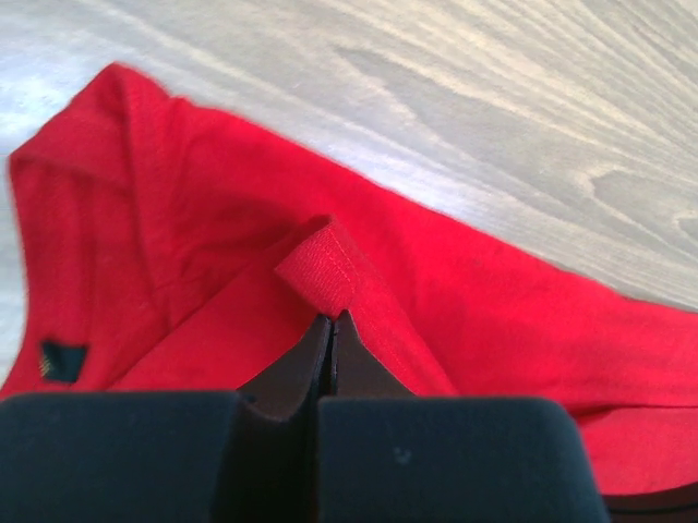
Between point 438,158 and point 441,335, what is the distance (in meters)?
0.099

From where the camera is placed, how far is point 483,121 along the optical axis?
9.22 inches

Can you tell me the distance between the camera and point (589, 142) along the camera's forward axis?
0.884 feet

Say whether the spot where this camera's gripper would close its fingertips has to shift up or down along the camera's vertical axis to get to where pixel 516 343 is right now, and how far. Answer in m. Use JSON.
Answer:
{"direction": "down", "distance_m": 0.030}

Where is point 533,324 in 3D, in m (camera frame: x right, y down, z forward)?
(0.117, 0.037, 0.273)

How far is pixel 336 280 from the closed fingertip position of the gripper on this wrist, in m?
0.014

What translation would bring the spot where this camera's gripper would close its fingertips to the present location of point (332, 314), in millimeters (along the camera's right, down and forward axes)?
(0, -3, -6)

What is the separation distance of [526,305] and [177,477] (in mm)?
266

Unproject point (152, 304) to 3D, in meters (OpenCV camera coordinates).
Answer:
(-0.084, 0.016, 0.179)

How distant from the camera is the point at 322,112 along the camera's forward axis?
7.76 inches

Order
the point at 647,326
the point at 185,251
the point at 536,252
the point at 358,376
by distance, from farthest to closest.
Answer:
the point at 647,326 > the point at 536,252 > the point at 185,251 > the point at 358,376

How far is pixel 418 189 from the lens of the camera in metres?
0.226

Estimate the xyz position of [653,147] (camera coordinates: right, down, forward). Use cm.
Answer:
(21.2, -8.3, 29.6)

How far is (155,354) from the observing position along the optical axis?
181mm

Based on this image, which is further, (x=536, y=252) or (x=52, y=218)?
(x=536, y=252)

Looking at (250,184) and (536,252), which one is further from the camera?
(536,252)

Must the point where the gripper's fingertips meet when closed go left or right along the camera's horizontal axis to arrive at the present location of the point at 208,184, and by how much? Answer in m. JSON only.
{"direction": "left", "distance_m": 0.052}

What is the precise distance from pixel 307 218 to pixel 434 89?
9.6 centimetres

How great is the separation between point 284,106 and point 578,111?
186 mm

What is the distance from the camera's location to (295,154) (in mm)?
189

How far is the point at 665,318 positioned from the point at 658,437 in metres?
0.103

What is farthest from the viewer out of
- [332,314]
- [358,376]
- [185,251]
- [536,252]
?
[536,252]

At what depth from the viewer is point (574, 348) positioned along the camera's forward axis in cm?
29.4

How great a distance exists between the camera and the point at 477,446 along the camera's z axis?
0.031 meters

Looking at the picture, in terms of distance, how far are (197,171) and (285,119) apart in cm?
4.7

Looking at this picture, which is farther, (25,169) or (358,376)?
(25,169)

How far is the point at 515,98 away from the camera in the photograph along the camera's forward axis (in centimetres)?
23.9
